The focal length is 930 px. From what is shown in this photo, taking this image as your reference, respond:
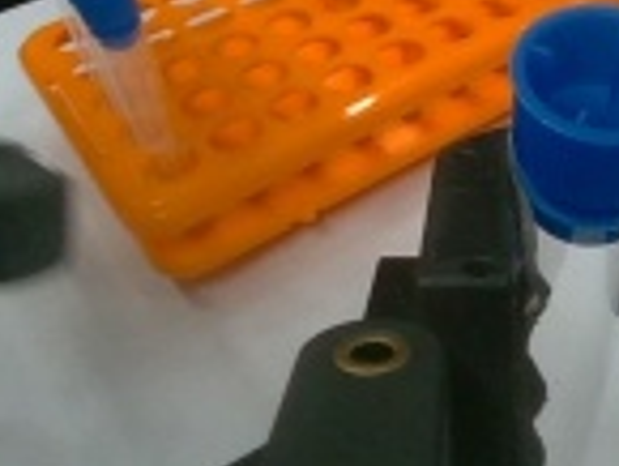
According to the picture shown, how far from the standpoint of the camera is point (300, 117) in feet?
1.064

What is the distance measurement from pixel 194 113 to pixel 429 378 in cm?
27.4

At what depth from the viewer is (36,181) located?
0.142 meters

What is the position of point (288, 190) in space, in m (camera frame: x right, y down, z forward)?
(-0.006, -0.015, 0.332)

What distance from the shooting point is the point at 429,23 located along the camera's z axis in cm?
34.2

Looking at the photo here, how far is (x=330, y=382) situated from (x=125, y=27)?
0.215 m

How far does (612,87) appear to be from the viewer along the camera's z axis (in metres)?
0.077

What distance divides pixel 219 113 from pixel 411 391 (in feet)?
0.879

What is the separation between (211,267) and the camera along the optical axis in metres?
0.325

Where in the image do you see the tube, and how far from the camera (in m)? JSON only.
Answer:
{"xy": [582, 271], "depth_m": 0.084}

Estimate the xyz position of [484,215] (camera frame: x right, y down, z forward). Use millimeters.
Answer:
(16, -2, 84)

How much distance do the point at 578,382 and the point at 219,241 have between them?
239 millimetres

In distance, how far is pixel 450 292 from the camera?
0.075 metres

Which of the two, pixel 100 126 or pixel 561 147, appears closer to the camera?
pixel 561 147

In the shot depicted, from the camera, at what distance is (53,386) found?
1.064ft

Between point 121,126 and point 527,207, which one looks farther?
point 121,126

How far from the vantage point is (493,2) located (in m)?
0.348

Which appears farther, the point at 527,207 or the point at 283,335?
the point at 283,335
